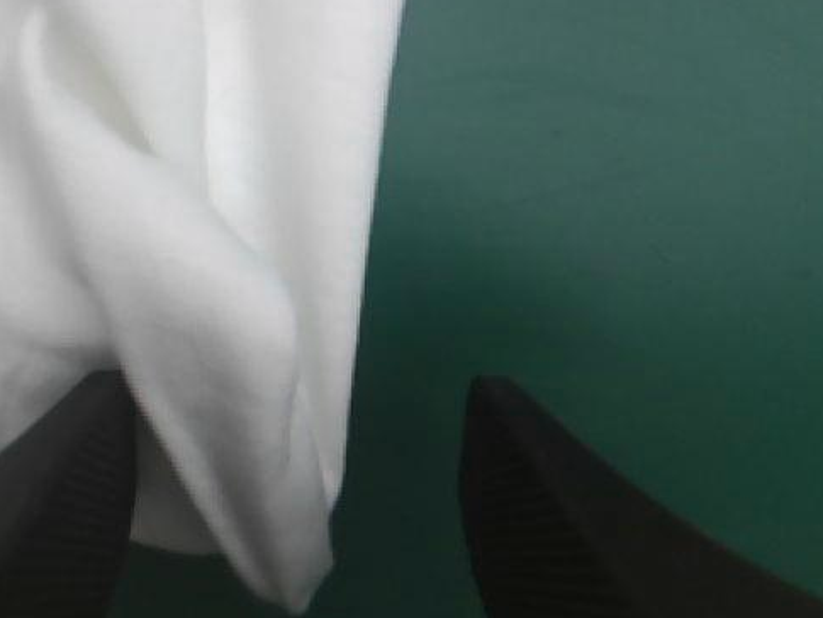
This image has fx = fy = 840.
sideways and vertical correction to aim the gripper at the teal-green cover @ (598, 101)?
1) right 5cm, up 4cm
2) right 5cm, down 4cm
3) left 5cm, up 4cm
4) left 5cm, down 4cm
1
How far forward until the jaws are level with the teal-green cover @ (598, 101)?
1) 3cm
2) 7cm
1
